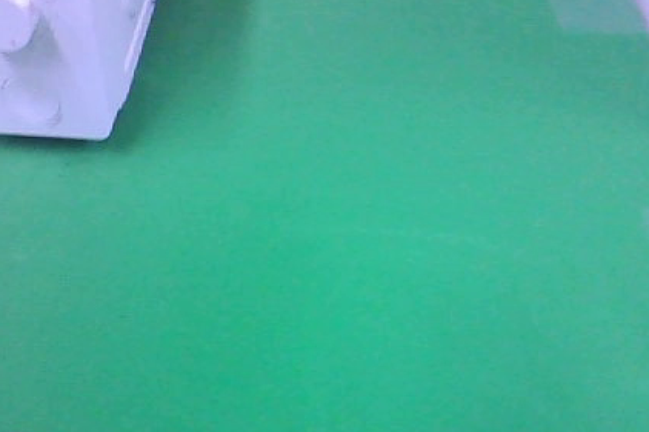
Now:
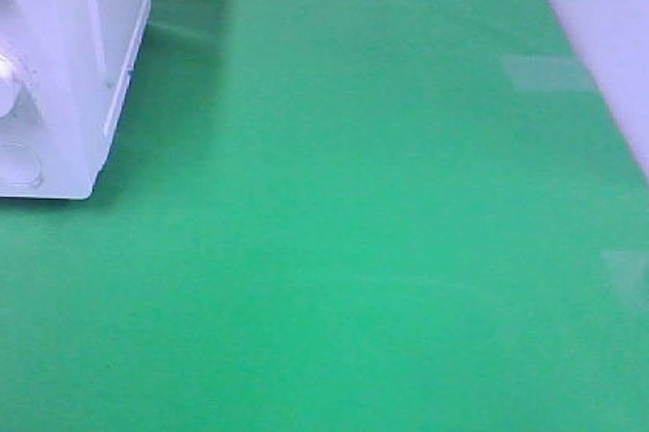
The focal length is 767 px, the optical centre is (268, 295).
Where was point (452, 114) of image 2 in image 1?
[493, 55]
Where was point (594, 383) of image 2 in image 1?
[624, 354]
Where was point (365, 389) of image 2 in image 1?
[384, 353]
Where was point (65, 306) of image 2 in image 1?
[80, 254]
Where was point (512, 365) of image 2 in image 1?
[540, 332]
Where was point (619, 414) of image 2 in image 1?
[648, 388]
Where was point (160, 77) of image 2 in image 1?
[184, 6]
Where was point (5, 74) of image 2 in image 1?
[23, 2]
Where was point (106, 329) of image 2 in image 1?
[122, 280]
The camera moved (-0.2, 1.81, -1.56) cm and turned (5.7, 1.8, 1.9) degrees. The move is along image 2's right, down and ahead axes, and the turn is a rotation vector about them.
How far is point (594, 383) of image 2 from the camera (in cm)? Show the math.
Match in image 1: (624, 354)
Lens distortion: small
With the camera's turn undone = (624, 354) rotated by (-5.7, -1.8, -1.9) degrees = (602, 419)
Disparity in y = 419 - 383 = 36 px
Pixels from centre = 419 - 295 = 124 px
Depth = (focal length * move down - pixels from centre * move ahead) / disparity = (767 * 1.81 - 124 * (-1.56)) / 36 = (1388.27 - (-193.44)) / 36 = 1581.71 / 36 = 43.9 cm
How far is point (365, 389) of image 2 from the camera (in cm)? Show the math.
Match in image 1: (384, 353)
Lens distortion: small
With the camera's turn undone = (384, 353) rotated by (-5.7, -1.8, -1.9) degrees = (364, 427)
Disparity in y = 427 - 389 = 38 px
Pixels from centre = 427 - 295 = 132 px
Depth = (focal length * move down - pixels from centre * move ahead) / disparity = (767 * 1.81 - 132 * (-1.56)) / 38 = (1388.27 - (-205.92)) / 38 = 1594.19 / 38 = 42.0 cm
